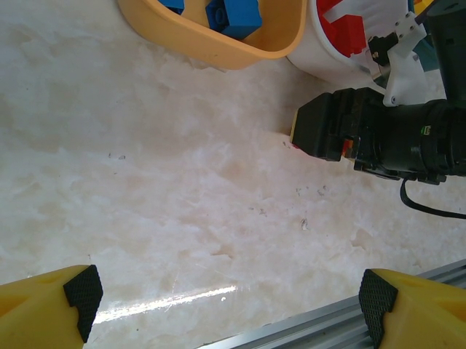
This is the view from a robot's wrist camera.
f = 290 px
how much the gripper must go left-right, up-down and front-back for touching the orange plastic tray seen at column 218, row 52?
Left 1.0 centimeters, then up 6.1 centimeters, then forward 19.1 centimeters.
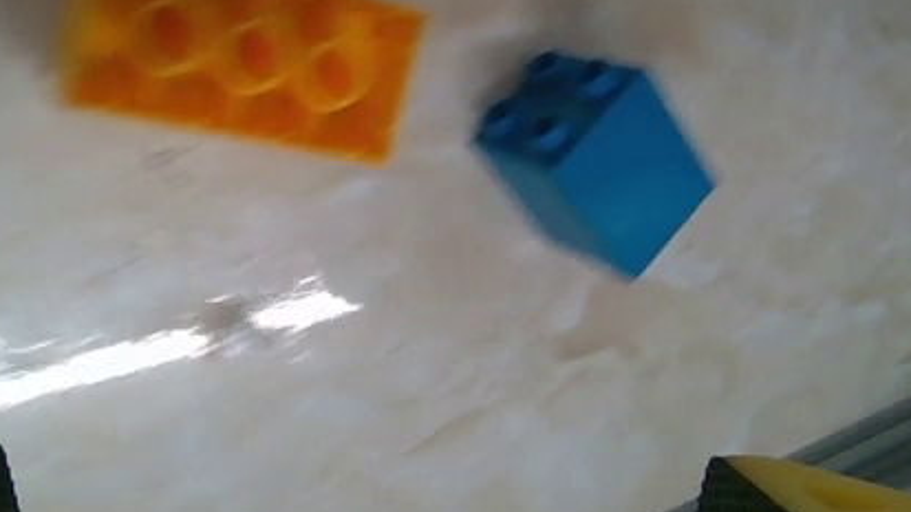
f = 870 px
how much the gripper must go left-right, up-down and front-back for touching the orange brick seen at column 243, row 71?
Left 2.0 centimeters, then up 2.0 centimeters, then forward 7.9 centimeters.
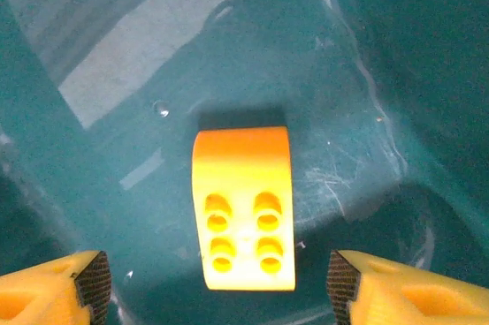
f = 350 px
how much the gripper must go left-right, up-down and front-back for touching the dark teal tray seen at column 377, row 36?
Right 4.5 centimeters, then up 5.5 centimeters, then forward 3.1 centimeters.
